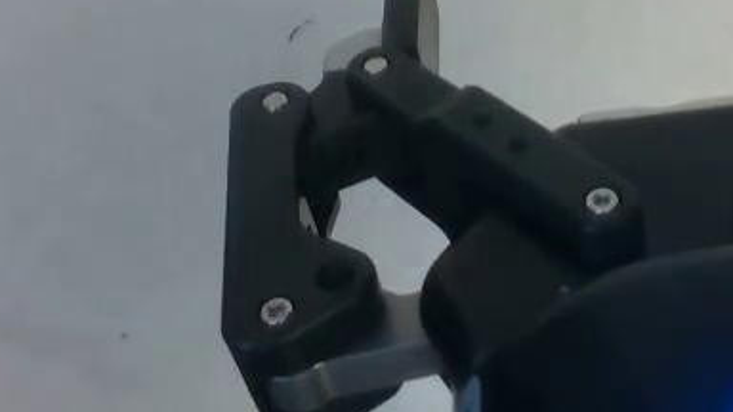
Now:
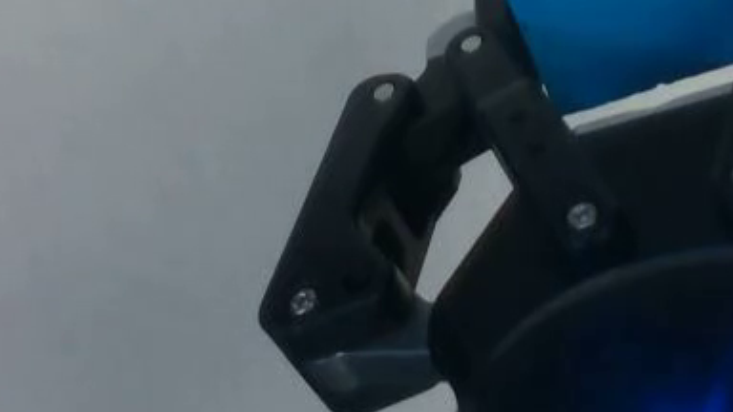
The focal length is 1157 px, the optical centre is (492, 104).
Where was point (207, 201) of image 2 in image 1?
out of view
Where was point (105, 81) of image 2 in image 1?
out of view
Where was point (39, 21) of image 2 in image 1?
out of view
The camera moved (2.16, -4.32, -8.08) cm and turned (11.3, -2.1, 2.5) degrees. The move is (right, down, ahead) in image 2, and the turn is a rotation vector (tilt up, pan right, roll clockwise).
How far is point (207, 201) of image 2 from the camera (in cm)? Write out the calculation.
Match in image 1: out of view, so can't triangulate
Depth ≈ 52.7 cm
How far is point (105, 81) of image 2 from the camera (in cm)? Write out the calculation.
Match in image 1: out of view, so can't triangulate
Depth ≈ 50.0 cm
